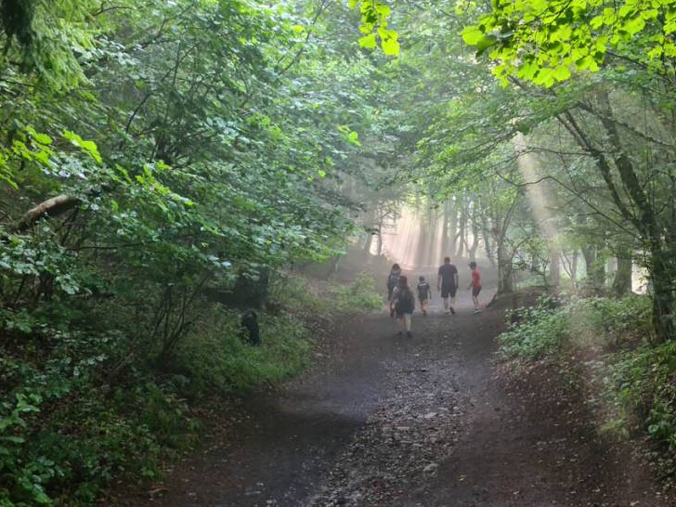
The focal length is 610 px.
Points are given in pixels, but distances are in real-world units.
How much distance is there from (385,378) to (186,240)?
21.8ft

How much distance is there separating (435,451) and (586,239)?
489 centimetres

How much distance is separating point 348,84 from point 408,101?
4486 millimetres

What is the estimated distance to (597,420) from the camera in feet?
27.8

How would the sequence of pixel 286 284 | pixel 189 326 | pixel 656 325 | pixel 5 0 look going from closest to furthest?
pixel 5 0 < pixel 656 325 < pixel 189 326 < pixel 286 284

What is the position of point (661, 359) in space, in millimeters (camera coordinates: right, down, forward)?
(4804, 1578, 8655)

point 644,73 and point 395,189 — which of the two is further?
point 395,189

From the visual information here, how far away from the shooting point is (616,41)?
482 centimetres

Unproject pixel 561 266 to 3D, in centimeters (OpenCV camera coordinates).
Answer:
(1419, 81, 3775)

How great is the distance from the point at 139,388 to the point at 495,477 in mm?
5627

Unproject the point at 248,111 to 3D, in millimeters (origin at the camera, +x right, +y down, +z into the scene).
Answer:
(-1423, -2277, 10156)

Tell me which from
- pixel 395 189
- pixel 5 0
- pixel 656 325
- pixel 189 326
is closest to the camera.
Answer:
pixel 5 0

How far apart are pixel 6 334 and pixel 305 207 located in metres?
5.38

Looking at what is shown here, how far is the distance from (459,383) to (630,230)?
17.5 feet

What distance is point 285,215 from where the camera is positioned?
11.0 meters

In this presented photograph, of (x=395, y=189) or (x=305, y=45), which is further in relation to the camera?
(x=395, y=189)

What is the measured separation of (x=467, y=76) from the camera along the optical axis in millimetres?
12807

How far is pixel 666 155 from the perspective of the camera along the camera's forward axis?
29.7ft

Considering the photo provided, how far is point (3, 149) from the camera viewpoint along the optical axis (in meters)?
6.16

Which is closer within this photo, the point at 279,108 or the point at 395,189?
the point at 279,108

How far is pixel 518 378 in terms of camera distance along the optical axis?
12225 mm

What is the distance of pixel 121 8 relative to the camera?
27.3ft

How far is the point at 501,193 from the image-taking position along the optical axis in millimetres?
18324
